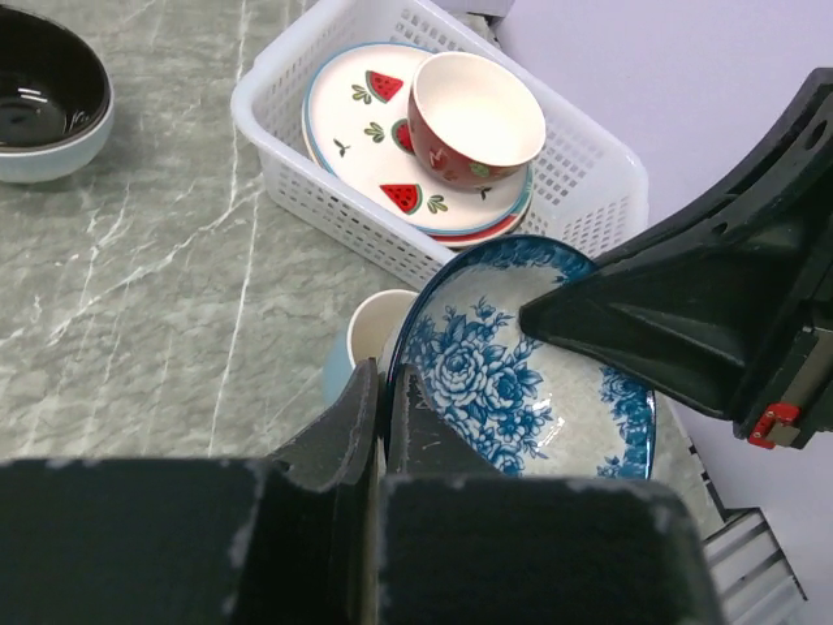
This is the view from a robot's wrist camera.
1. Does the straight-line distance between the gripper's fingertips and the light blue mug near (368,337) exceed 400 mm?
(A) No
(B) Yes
(A) No
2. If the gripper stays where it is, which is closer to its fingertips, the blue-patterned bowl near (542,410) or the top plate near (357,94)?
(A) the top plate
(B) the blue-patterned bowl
(B) the blue-patterned bowl
